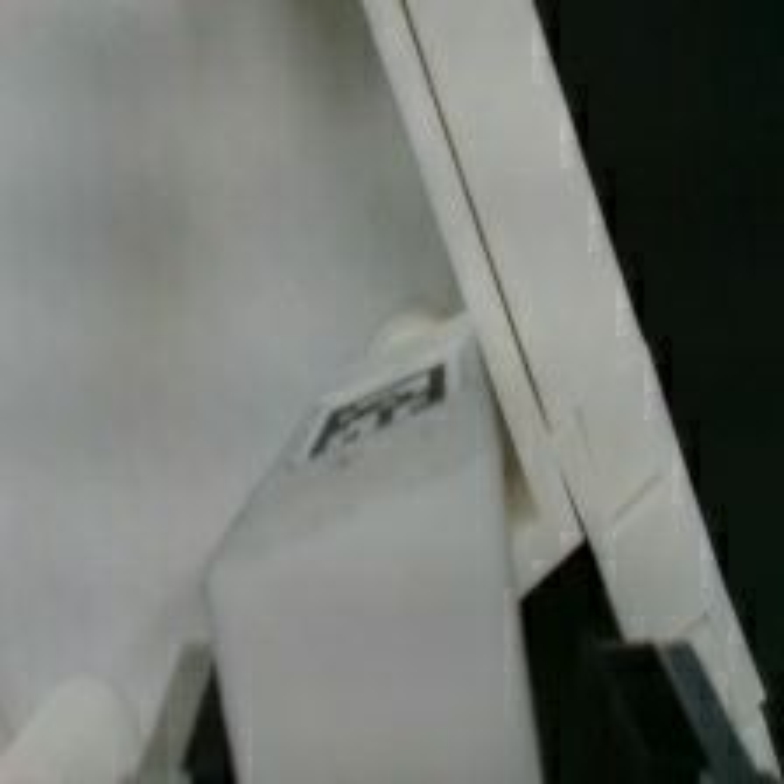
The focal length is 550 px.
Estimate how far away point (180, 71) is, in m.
0.142
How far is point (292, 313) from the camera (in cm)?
14.7
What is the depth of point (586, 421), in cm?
11.4
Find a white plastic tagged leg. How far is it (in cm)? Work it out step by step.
Location: (362, 603)
Endpoints: (211, 585), (507, 550)
Size in pixels = √((507 − 211)² + (585 − 550)²) = 298 px
Real size ≈ 3.0 cm
Depth = focal length × real size ÷ size in pixels = 550 × 3.0 ÷ 298 = 5.5 cm
